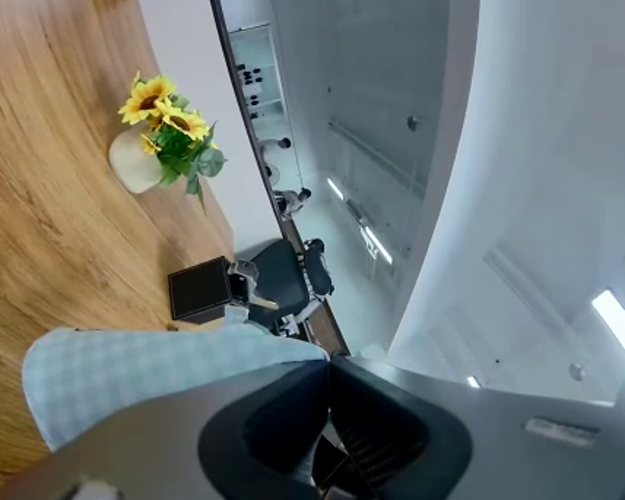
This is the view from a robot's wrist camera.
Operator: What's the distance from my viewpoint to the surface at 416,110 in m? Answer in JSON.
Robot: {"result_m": 2.46}
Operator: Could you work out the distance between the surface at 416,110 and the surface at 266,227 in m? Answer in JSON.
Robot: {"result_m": 2.78}
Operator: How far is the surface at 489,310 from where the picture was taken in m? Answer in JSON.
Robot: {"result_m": 2.48}
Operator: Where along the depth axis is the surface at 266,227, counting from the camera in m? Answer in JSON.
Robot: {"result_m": 1.06}
